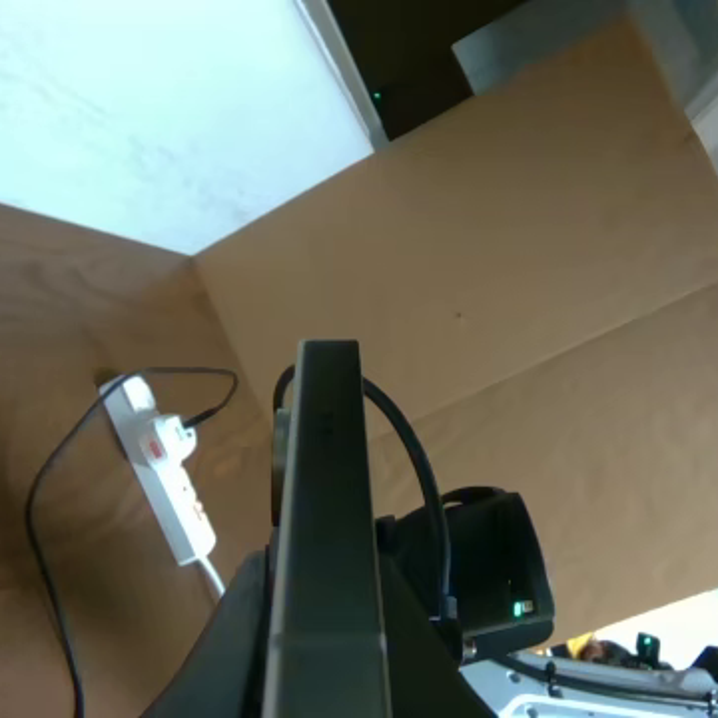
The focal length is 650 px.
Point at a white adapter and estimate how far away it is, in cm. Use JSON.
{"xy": [158, 441], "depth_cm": 65.0}
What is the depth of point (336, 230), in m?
1.04
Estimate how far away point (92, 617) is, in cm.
52.0
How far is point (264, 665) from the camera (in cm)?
6.8
